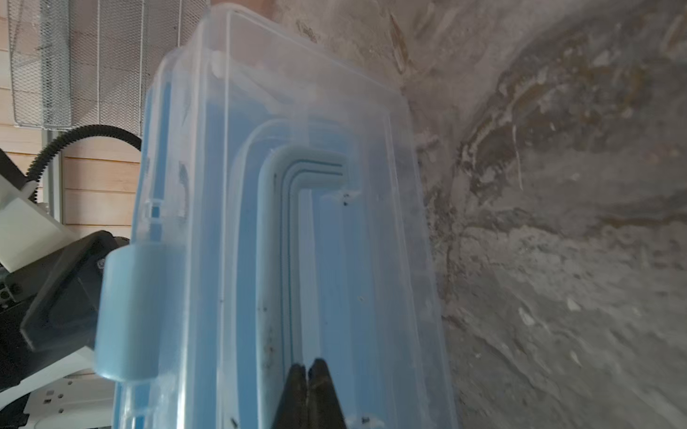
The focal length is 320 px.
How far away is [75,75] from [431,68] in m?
0.681

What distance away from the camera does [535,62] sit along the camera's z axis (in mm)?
140

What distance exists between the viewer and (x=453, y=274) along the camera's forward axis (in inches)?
6.99

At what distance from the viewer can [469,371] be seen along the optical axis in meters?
0.168

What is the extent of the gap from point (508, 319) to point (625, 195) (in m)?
0.063

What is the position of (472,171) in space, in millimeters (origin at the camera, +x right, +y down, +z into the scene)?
(63, -21, 168)

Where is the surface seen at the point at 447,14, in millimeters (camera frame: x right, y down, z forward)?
(58, -108, 186)

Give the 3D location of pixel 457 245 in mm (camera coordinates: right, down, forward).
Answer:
(58, 15, 175)

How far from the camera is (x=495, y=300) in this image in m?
0.155

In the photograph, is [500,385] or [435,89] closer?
[500,385]

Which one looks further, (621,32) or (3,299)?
(3,299)

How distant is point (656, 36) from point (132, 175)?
792 millimetres

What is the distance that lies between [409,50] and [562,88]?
0.110 m

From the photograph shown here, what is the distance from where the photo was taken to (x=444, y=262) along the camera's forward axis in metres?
0.183

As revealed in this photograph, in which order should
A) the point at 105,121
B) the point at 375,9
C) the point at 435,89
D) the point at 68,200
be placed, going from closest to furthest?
1. the point at 435,89
2. the point at 375,9
3. the point at 105,121
4. the point at 68,200

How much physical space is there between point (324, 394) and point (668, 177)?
115 mm

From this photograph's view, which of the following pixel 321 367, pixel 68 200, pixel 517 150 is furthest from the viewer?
pixel 68 200

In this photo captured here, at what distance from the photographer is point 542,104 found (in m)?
0.138

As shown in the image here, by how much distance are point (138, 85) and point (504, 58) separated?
67.3cm

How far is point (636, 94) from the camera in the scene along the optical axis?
0.367 feet

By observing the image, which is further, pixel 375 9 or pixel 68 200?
pixel 68 200

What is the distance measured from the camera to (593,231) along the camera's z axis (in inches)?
4.81

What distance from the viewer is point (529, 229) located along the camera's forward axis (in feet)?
0.464
